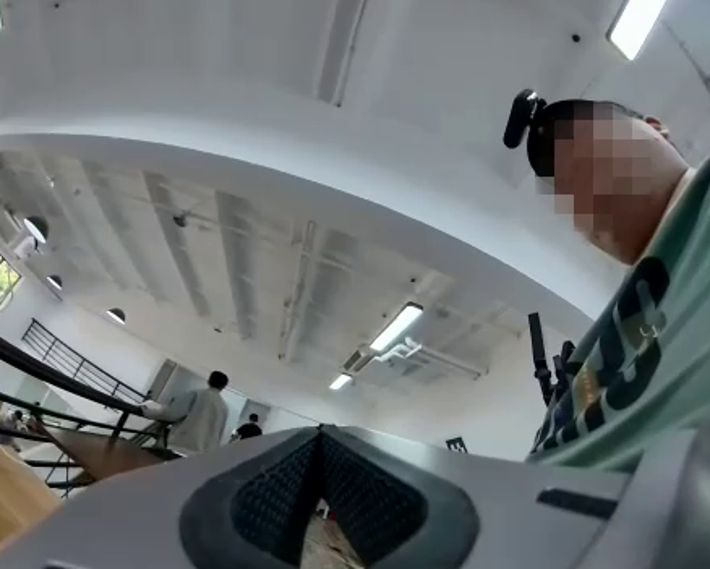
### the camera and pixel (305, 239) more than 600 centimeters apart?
no

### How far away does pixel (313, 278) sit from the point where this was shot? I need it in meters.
approx. 3.426 meters

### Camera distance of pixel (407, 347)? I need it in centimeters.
approx. 317.4 centimeters

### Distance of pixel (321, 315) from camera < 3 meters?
no

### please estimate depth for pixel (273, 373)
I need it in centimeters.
approx. 612.4 centimeters

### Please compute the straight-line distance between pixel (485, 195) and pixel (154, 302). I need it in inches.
approx. 308.2 inches

